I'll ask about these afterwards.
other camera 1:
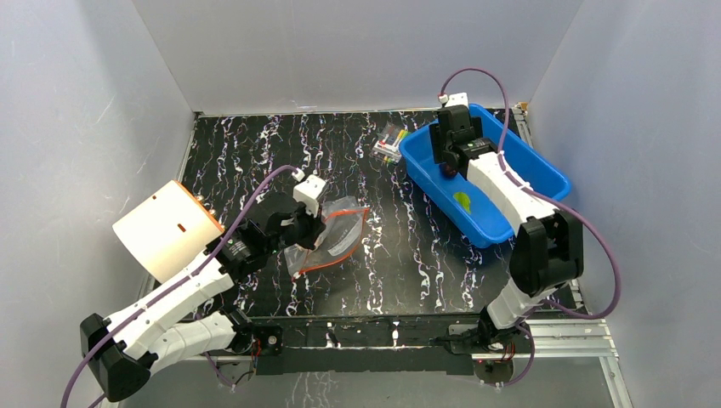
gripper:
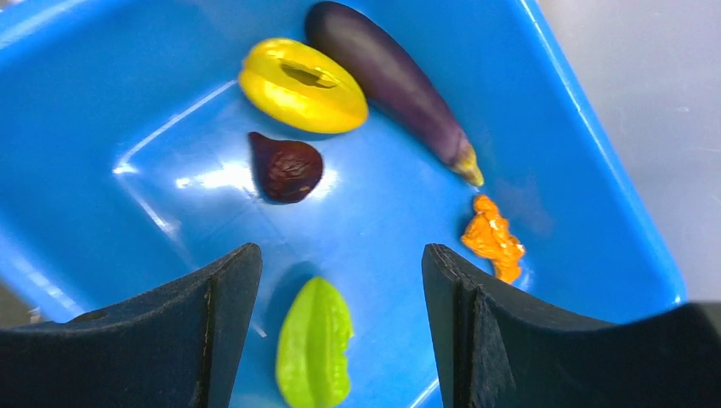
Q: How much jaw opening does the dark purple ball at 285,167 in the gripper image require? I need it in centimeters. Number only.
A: 5.2
